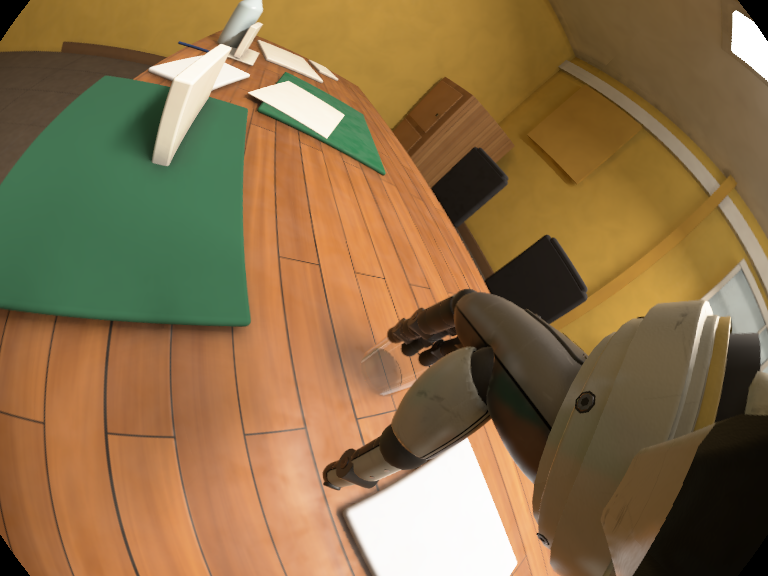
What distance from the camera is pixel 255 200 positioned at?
1.137ft

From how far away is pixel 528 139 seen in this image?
2.941 metres

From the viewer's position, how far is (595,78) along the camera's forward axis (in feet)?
6.789

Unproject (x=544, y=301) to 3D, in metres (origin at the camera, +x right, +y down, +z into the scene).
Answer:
(0.863, 0.073, 1.306)

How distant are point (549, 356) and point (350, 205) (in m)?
0.493

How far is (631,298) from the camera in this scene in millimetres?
1950

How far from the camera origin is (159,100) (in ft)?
0.900

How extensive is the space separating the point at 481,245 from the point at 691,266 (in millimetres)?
2612

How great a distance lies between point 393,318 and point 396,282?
80 mm

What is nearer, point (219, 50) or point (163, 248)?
point (163, 248)

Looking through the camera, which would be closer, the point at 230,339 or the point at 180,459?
the point at 180,459

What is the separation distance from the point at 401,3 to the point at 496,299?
10.623 ft

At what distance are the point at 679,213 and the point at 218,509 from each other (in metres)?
3.542

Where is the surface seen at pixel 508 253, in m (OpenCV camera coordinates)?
(1.510, -0.418, 3.085)

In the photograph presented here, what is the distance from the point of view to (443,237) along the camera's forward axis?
2.419 feet

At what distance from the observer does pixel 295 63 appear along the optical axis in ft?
3.030

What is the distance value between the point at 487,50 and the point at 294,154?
3.443 metres

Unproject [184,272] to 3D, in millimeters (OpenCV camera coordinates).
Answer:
(-182, -14, 205)

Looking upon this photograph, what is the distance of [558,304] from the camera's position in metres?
1.245

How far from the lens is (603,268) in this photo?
87.05 inches

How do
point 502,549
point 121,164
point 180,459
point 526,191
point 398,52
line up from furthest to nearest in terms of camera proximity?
point 526,191 → point 398,52 → point 502,549 → point 121,164 → point 180,459

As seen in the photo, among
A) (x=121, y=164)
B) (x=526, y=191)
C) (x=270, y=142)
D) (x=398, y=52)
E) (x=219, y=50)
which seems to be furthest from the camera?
(x=526, y=191)
